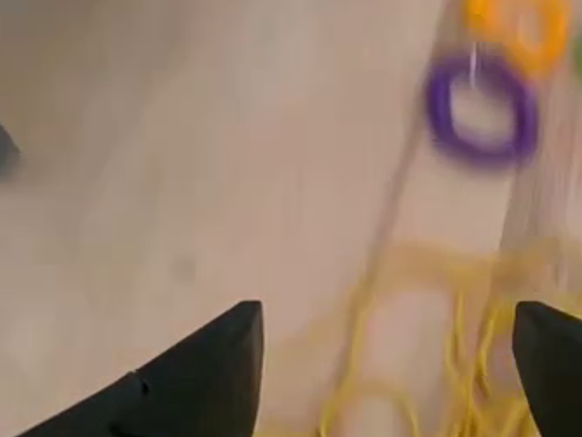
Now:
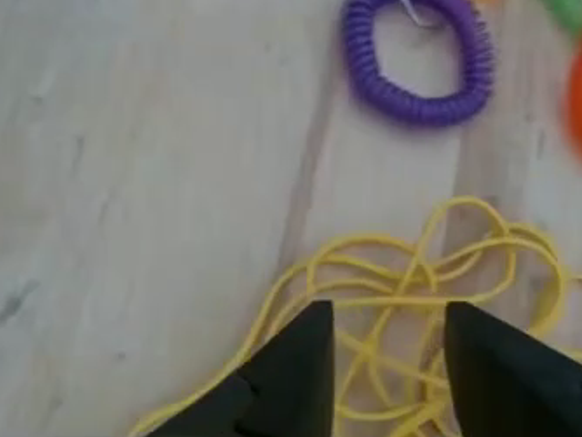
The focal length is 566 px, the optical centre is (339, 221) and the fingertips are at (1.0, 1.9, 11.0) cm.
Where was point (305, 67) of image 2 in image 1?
[395, 119]
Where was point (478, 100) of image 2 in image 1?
[530, 144]
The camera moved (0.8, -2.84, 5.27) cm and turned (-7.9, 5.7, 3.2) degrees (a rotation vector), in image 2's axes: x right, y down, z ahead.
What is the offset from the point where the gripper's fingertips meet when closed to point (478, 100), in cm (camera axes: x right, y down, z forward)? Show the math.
In image 1: (530, 144)
Lens distortion: small
Corrected for the turn = (530, 144) rotated by (7.9, -5.7, -3.2) degrees = (467, 57)
Shift in y = 57 - 100 = -43 px
Pixels from centre = 57 - 221 = -164 px
Depth = (focal length · move down - pixels from centre · move ahead) / shift = (566 · (-2.84) - (-164) · 5.27) / (-43) = (-1607.44 - (-864.28)) / (-43) = -743.16 / (-43) = 17.3 cm
Right of the camera = (x - centre x) · depth / focal length = (478 - 339) · 17.3 / 566 = 4.2 cm
Down from the camera = (y - centre y) · depth / focal length = (100 - 221) · 17.3 / 566 = -3.7 cm
From the fingertips = (right, down, depth) - fingertips = (4.2, -3.7, 17.3) - (1.0, 1.9, 11.0) = (3.2, -5.6, 6.3) cm
Between the fingers? no
